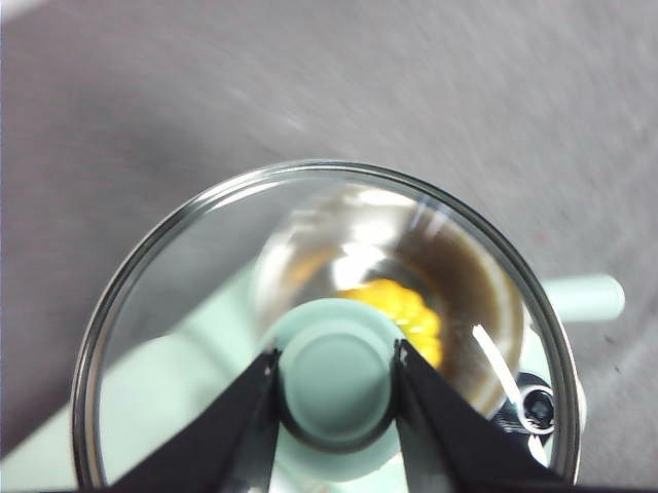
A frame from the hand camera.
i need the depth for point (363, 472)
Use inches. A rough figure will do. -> About 4 in from the camera.
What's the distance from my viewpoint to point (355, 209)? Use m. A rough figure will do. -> Roughly 0.18 m from the viewpoint.
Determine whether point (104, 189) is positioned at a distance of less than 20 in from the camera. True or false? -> true
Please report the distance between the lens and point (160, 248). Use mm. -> I'd estimate 149 mm.
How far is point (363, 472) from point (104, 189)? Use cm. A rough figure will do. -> The distance is about 38 cm.
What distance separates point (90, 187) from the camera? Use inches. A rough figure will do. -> Looks like 16 in.
